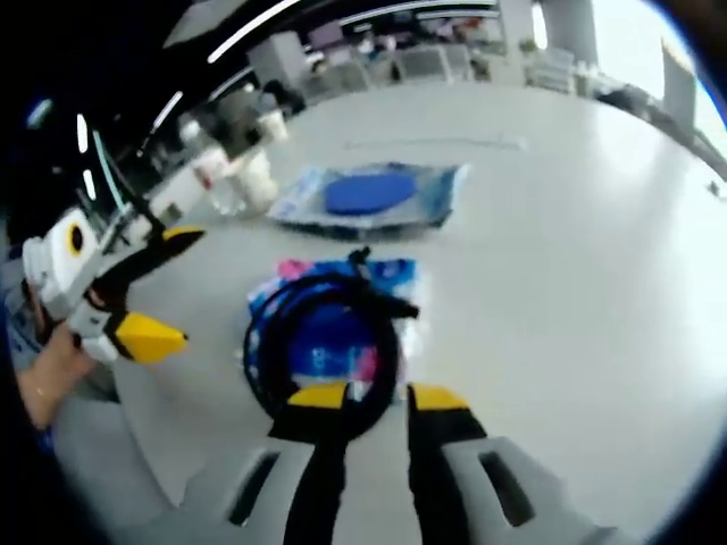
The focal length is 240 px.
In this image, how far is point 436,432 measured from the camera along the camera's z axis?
69 millimetres

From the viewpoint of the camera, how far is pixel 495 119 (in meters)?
0.329

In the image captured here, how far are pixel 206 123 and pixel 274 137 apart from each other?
5338 millimetres

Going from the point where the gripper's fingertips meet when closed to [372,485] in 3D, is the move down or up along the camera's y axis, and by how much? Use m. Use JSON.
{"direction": "down", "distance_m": 0.066}

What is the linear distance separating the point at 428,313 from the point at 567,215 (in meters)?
0.175

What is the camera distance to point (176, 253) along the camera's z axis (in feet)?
0.602

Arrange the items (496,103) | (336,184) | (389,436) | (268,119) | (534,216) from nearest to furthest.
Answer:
(389,436) < (534,216) < (336,184) < (496,103) < (268,119)

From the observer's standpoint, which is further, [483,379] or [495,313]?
[495,313]

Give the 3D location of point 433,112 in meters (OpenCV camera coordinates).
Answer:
(0.120, -0.335, 0.396)

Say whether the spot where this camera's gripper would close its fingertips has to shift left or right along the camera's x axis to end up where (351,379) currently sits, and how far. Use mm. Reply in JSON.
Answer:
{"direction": "left", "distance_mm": 26}

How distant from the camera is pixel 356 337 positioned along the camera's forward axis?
15.5 centimetres

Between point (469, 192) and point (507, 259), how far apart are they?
0.303ft

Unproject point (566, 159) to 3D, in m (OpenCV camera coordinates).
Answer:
(0.266, -0.165, 0.224)

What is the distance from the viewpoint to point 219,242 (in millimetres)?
309

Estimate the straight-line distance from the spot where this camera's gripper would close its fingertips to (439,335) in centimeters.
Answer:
4.3

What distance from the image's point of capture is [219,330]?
204mm

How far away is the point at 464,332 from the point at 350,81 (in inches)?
100.62

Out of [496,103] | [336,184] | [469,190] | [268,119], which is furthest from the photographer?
[268,119]

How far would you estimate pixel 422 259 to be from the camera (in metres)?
0.190

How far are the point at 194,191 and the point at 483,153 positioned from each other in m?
2.004

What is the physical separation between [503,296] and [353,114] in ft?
1.945

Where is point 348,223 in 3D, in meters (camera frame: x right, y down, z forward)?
(-0.024, -0.051, 0.219)

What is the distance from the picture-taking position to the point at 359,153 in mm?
341

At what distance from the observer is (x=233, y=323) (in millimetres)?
206

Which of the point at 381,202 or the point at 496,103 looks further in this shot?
the point at 496,103

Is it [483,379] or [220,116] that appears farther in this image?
[220,116]

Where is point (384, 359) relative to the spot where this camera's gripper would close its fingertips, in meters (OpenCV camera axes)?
(-0.006, -0.012, -0.002)
